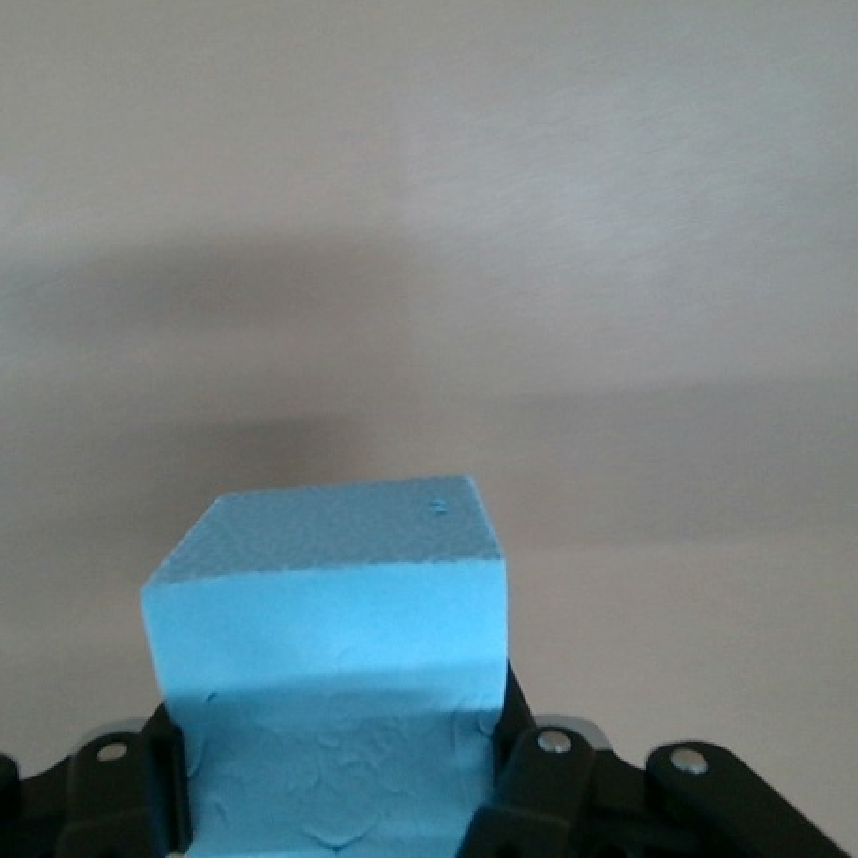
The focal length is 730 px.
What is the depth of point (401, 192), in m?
0.261
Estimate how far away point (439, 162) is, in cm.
25.9
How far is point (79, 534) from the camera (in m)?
0.294
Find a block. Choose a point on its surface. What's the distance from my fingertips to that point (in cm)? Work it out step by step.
Where the fingertips would meet: pixel (352, 675), depth ≈ 16.4 cm
Block: pixel (326, 622), depth ≈ 11.8 cm
Forward = object depth − fingertip depth = 11.8 − 16.4 = -4.6 cm
Right of the fingertips ≈ -0.1 cm
Down from the fingertips ≈ -2.5 cm
Distance = √(forward² + right² + down²) = √((-4.6)² + (-0.1)² + (-2.5)²) = 5.2 cm
